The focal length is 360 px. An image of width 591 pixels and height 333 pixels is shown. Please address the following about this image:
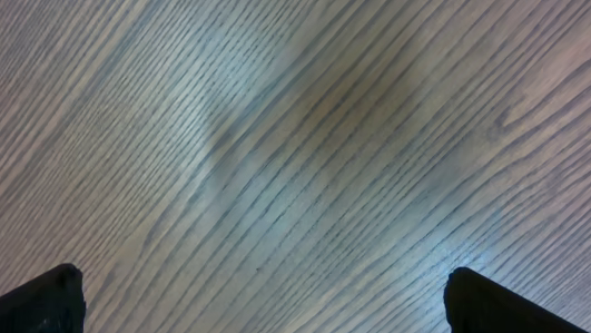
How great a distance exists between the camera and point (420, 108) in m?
0.22

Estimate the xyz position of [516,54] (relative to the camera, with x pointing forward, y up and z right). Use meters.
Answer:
(0.210, 0.064, 0.126)

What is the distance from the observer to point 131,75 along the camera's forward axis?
0.21 metres

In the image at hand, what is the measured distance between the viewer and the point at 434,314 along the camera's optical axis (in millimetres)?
251

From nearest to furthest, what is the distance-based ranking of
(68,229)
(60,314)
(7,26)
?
1. (60,314)
2. (7,26)
3. (68,229)

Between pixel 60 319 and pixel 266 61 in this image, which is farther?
pixel 266 61

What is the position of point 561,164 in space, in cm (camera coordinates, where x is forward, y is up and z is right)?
(22.6, 0.2, 16.0)

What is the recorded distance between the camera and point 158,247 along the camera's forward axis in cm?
23.9

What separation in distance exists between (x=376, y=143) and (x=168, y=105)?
0.423ft

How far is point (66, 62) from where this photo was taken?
20.9 centimetres

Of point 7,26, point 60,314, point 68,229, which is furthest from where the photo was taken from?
point 68,229

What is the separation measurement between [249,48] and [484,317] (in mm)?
175

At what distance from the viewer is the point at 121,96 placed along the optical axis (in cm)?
21.4

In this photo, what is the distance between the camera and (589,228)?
0.774ft

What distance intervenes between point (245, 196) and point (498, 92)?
0.534 ft

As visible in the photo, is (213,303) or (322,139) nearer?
(322,139)

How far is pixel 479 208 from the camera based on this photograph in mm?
233

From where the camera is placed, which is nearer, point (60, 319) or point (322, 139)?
point (60, 319)

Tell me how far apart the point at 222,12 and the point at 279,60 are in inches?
1.70

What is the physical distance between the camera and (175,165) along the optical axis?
0.739ft

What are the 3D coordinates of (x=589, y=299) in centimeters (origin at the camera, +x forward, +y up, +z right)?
(24.8, -8.5, 18.9)

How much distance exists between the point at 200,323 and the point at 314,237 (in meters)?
0.10

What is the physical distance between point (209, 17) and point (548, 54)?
0.19m
